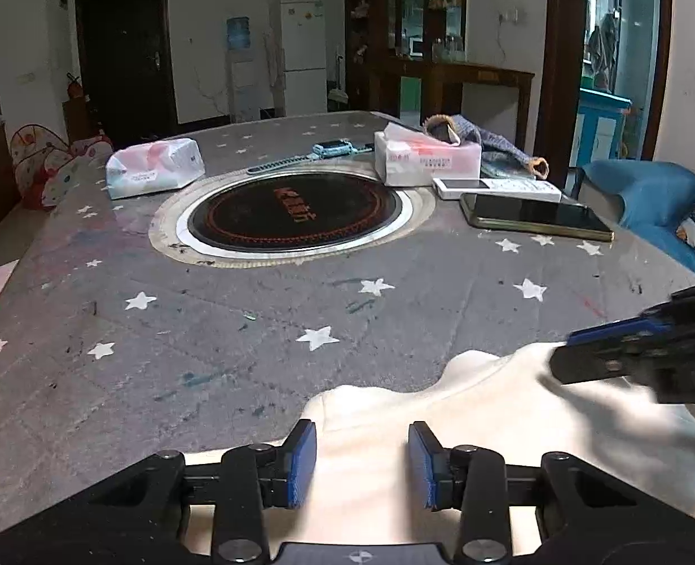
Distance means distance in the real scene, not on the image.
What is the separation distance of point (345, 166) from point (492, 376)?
0.429 metres

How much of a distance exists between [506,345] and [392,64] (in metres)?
2.595

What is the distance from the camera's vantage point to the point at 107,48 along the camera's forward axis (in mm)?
3423

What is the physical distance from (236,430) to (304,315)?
0.325ft

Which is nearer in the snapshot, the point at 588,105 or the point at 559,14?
the point at 559,14

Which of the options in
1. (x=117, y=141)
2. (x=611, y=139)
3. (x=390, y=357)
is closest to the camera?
(x=390, y=357)

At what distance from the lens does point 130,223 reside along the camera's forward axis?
0.440 metres

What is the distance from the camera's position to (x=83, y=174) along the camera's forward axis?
27.38 inches

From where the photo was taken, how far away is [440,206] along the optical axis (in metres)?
0.437

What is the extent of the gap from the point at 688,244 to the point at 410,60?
180.4cm

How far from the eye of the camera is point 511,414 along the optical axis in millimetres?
180

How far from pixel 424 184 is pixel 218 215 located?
238 mm

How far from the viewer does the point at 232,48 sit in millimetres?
3978

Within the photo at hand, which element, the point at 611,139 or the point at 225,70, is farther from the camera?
the point at 225,70

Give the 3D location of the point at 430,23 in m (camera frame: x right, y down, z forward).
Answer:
(0.689, -2.274, 3.103)

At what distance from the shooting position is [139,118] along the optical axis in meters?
3.903

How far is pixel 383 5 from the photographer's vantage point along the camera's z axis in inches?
147.93

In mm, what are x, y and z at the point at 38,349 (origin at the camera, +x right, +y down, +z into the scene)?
(-232, 42, 249)

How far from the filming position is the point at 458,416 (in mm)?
180

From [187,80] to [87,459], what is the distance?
15.621ft

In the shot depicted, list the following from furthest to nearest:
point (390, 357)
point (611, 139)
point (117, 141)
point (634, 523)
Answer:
point (117, 141) > point (611, 139) > point (390, 357) > point (634, 523)

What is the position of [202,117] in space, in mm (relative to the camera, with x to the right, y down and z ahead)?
(-1610, -1875, 4247)

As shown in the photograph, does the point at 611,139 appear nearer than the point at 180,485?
No
